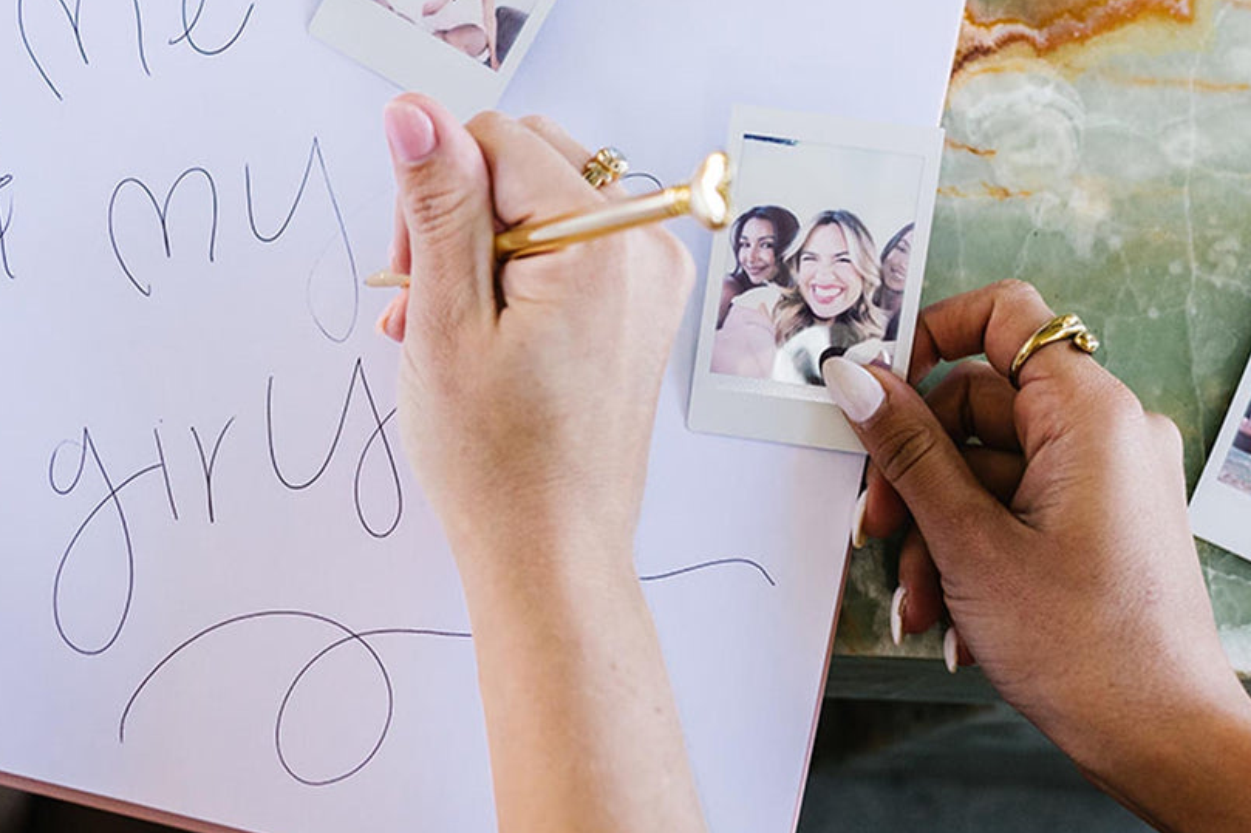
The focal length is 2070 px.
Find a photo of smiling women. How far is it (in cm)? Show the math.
Position in the image: (811, 268)
Edges: (750, 436), (863, 122)
Apparent size = sqrt((863 - 750)^2 + (436 - 122)^2) = 334 px
True size: about 8.7 cm
Distance from the camera = focal length * true size / apparent size = 2070 * 8.7 / 334 = 53.9 cm
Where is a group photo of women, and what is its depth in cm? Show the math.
Position in the image: (809, 292)
Edges: (713, 336), (910, 249)
Apparent size = sqrt((910 - 713)^2 + (336 - 249)^2) = 215 px
True size: about 5.6 cm
Distance from the camera = focal length * true size / apparent size = 2070 * 5.6 / 215 = 53.9 cm
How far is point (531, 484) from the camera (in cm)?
45.5
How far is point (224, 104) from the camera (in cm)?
53.5
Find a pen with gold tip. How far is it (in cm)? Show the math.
Position in the image: (611, 218)
Edges: (370, 285), (727, 184)
Apparent size = sqrt((727 - 370)^2 + (285 - 184)^2) = 371 px
True size: about 7.7 cm
Distance from the camera = focal length * true size / apparent size = 2070 * 7.7 / 371 = 43.0 cm
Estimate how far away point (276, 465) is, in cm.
52.7
